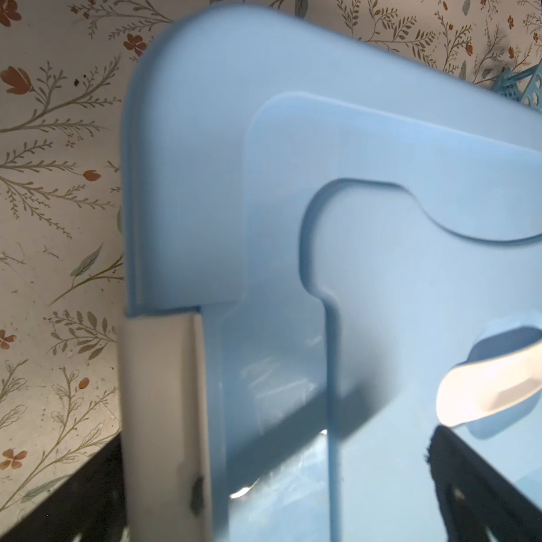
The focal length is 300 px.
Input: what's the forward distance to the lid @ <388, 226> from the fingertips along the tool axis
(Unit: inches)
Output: 1.5 inches
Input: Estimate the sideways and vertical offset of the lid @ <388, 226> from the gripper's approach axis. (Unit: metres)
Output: right 0.037 metres; up 0.053 metres
